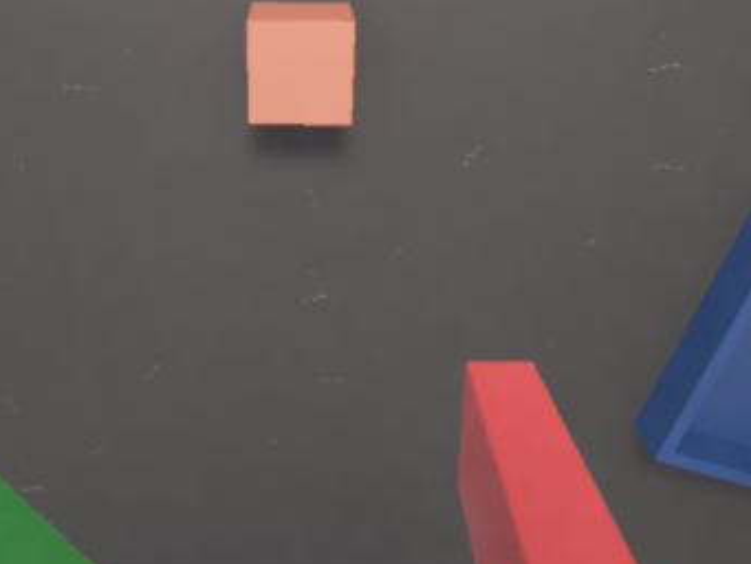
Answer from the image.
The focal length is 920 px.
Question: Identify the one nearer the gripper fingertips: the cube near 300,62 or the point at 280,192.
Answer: The cube near 300,62 is the closer one.

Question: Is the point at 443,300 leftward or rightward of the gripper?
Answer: I'd say right.

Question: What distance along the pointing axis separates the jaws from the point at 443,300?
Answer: About 0.329 m, forward only.

